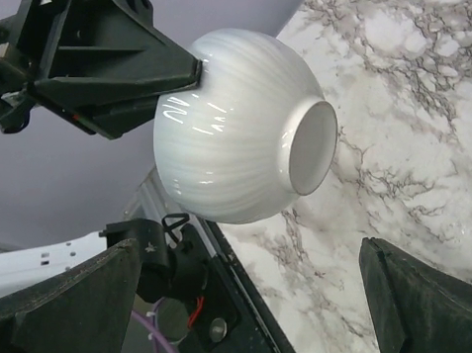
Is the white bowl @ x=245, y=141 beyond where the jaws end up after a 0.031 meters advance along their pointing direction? Yes.
